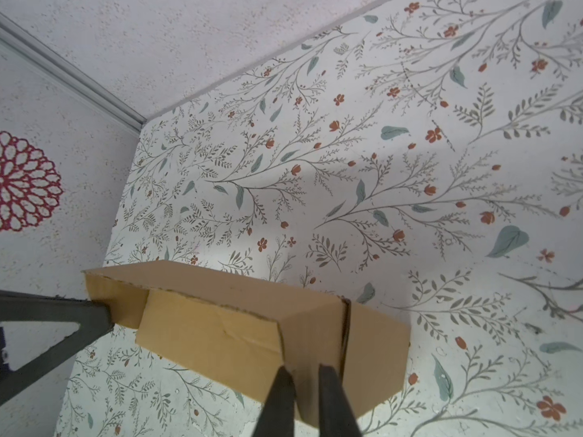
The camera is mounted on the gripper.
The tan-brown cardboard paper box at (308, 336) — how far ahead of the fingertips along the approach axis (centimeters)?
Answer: 1.0 centimeters
